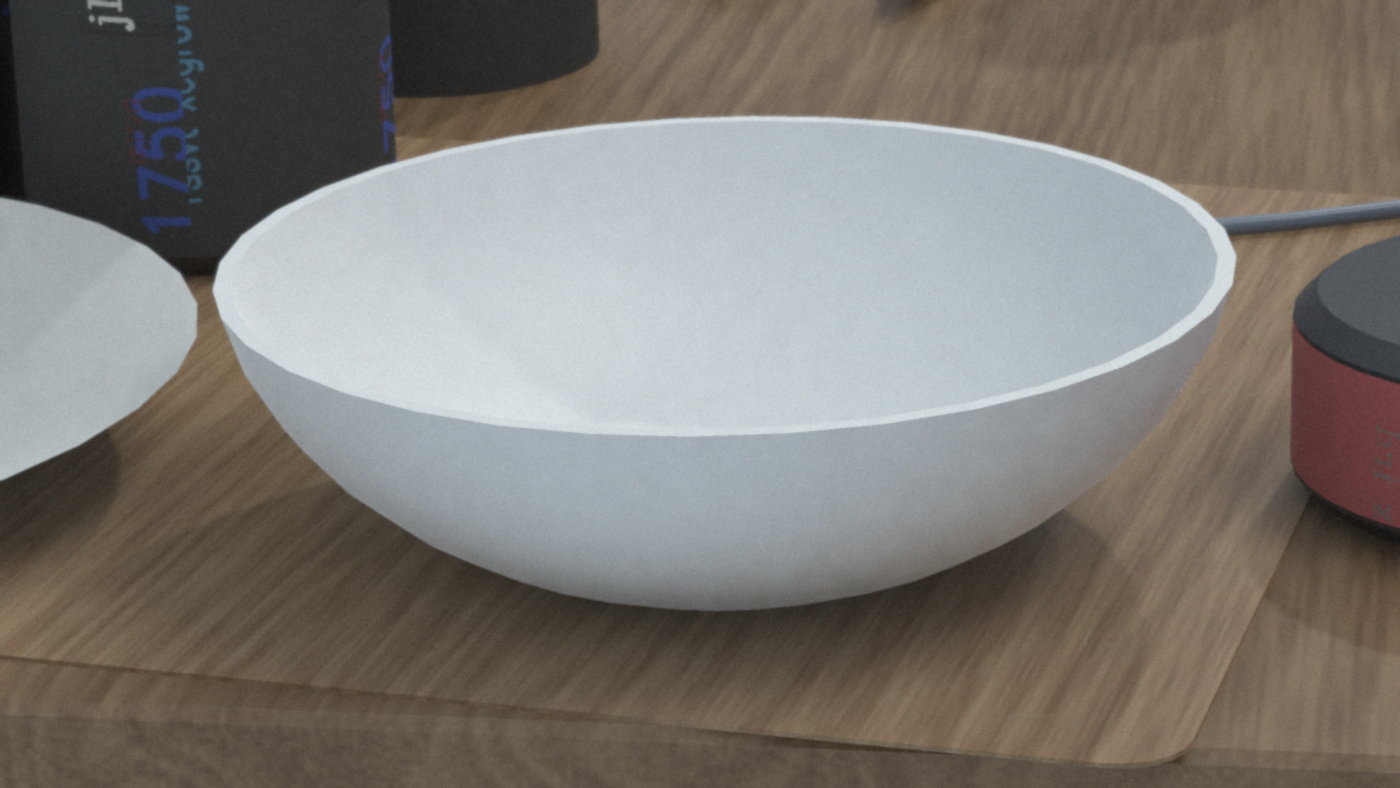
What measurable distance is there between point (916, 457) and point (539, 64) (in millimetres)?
369

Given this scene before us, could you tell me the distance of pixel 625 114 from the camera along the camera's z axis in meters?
1.00

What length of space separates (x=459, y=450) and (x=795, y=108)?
1.106 feet

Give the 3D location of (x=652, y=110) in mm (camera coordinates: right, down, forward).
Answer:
(-11, -64, 1005)

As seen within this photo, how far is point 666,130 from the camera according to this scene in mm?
821

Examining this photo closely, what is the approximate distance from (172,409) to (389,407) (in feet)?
0.49

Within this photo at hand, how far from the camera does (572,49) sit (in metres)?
1.03

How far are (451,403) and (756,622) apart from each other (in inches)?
3.58

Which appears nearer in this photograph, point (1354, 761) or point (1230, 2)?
point (1354, 761)

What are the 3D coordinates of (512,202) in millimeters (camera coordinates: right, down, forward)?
(-34, -35, 812)

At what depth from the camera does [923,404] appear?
2.599 feet

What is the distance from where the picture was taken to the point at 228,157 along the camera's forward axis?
0.88 meters

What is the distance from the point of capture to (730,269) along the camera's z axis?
817 millimetres

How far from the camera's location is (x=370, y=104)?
90.3 centimetres

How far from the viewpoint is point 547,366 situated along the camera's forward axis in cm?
80.2

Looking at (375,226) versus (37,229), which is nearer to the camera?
(375,226)

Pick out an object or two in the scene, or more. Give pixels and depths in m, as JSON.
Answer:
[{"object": "bowl", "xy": [726, 333], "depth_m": 0.812}]
